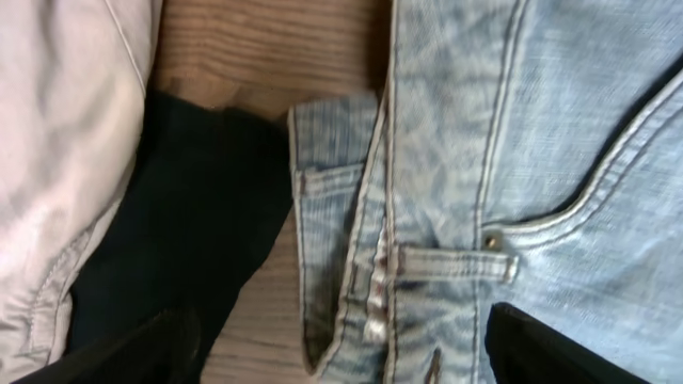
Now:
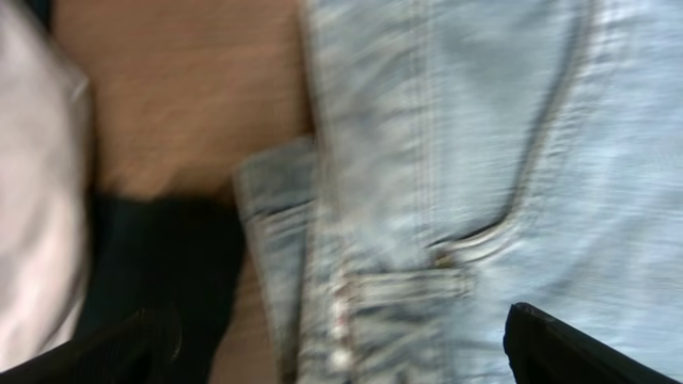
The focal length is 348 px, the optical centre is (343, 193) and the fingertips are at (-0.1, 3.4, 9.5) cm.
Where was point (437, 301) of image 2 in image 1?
[479, 283]
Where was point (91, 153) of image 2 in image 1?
[156, 42]
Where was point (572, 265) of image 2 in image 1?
[632, 266]
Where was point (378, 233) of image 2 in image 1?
[431, 206]
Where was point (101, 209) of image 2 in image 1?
[159, 107]
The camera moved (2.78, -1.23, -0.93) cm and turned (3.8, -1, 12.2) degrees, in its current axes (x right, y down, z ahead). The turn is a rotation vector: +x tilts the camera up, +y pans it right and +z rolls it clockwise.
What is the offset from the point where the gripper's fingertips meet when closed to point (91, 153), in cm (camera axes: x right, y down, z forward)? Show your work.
Match in image 1: (156, 42)
Lens distortion: small
Without the rotation = (156, 42) rotated by (-3.8, 1, -12.2) degrees = (143, 110)
Shift in x = 143 - 91 = 52 px
Pixels from centre = 143 - 343 = -200 px
Depth = (focal length * move right - pixels from centre * move ahead) / shift = (348 * 2.78 - (-200) * (-0.93)) / 52 = (967.44 - 186) / 52 = 781.44 / 52 = 15.0 cm
Right of the camera: about -11.0 cm
Down from the camera: about -1.8 cm
Offset = (right, down, depth) - fingertips = (-11.0, -1.8, 15.0) - (-0.1, 3.4, 9.5) = (-10.9, -5.2, 5.5) cm
Is that point where the fingertips would close? no
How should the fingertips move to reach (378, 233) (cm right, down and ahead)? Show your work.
Match in image 1: (431, 206)
Lens distortion: small
Without the rotation = (431, 206) rotated by (-3.8, 1, -12.2) degrees = (441, 209)
Shift in x = 441 - 378 = 63 px
Pixels from centre = 441 - 343 = 98 px
Depth = (focal length * move right - pixels from centre * move ahead) / shift = (348 * 2.78 - 98 * (-0.93)) / 63 = (967.44 - (-91.14)) / 63 = 1058.58 / 63 = 16.8 cm
Right of the camera = (x - centre x) * depth / focal length = (378 - 343) * 16.8 / 348 = 1.7 cm
Down from the camera = (y - centre y) * depth / focal length = (233 - 193) * 16.8 / 348 = 1.9 cm
Offset = (right, down, depth) - fingertips = (1.7, 1.9, 16.8) - (-0.1, 3.4, 9.5) = (1.8, -1.5, 7.3) cm
Is that point where the fingertips would close? no
